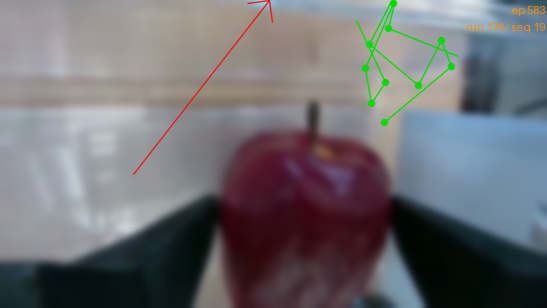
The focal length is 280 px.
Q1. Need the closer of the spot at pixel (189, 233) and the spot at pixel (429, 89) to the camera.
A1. the spot at pixel (189, 233)

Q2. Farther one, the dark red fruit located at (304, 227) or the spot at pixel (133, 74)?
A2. the spot at pixel (133, 74)

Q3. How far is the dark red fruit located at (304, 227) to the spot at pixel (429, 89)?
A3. ~0.150 metres

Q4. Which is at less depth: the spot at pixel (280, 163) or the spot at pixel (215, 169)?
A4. the spot at pixel (280, 163)

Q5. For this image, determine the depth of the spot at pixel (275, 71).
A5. ~0.145 metres

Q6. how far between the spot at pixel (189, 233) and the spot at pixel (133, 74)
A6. ~0.083 metres

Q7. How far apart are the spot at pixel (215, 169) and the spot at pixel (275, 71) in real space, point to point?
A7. ~0.060 metres

